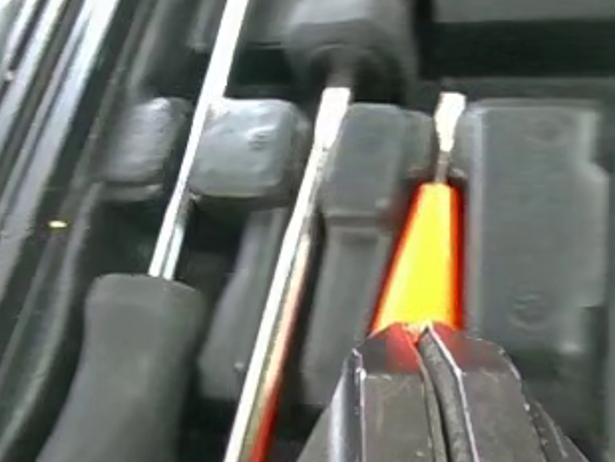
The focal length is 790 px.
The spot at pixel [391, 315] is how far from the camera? 10.4 centimeters.
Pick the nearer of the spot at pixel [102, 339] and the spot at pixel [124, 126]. The spot at pixel [102, 339].
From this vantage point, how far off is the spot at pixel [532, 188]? 10.9 centimeters.
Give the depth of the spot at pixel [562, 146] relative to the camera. 11.2 centimeters.
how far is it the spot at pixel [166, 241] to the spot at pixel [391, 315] 4.1 centimeters.
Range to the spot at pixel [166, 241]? 12.6 centimeters.
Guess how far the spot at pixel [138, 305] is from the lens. 11.5 centimeters.
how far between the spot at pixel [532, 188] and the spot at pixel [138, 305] 5.9 centimeters.
